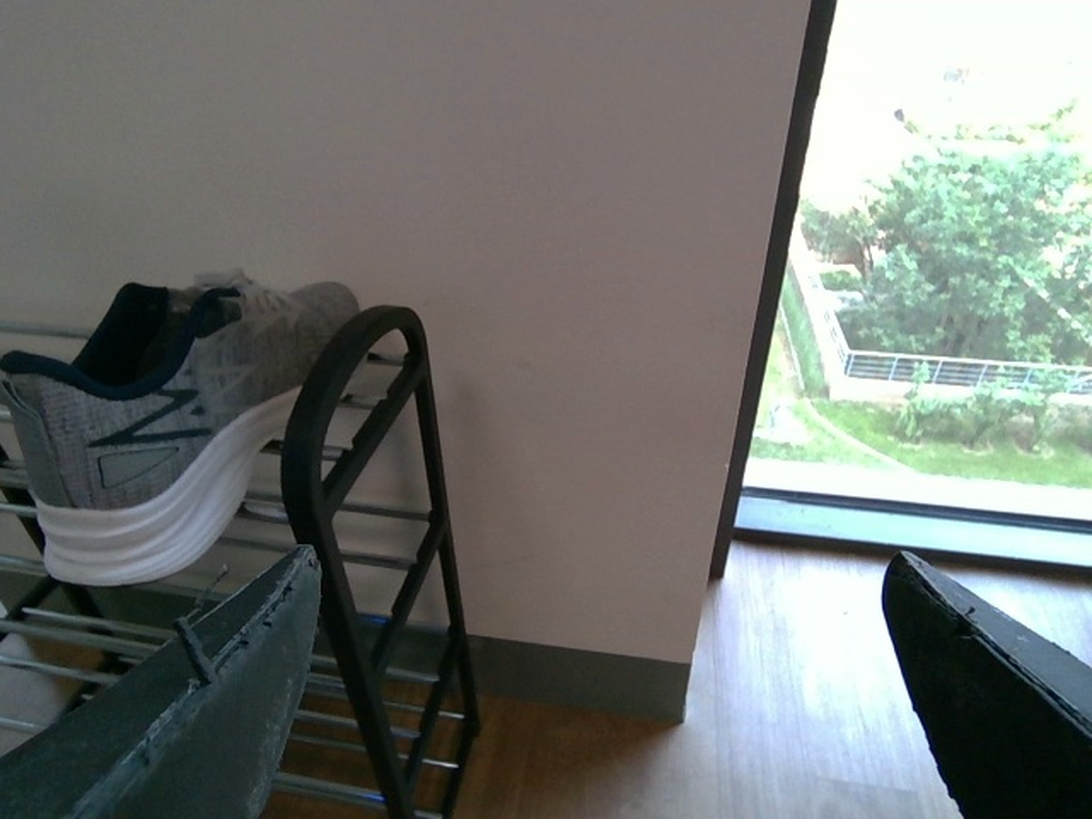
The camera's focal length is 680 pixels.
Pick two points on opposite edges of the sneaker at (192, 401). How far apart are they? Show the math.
Real size ≈ 12.9 cm
Edges: (162, 289), (226, 526)
Size in the image = √((226 - 162)² + (526 - 289)²) = 245 px
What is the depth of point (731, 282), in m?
0.498
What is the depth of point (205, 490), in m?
0.347
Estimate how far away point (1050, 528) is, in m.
1.060
